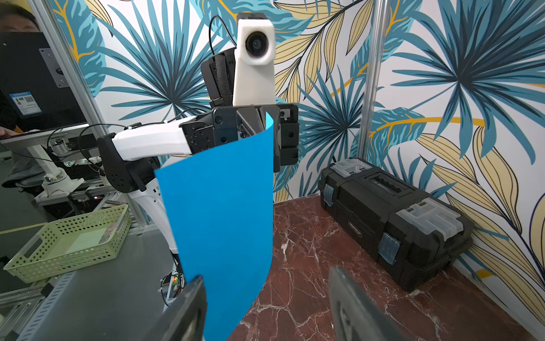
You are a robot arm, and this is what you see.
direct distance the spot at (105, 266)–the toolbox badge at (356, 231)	34.4 inches
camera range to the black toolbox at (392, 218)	19.9 inches
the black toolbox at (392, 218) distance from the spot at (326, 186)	9.9 inches
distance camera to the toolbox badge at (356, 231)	25.2 inches
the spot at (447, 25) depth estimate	19.9 inches
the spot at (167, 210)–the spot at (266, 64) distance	7.2 inches
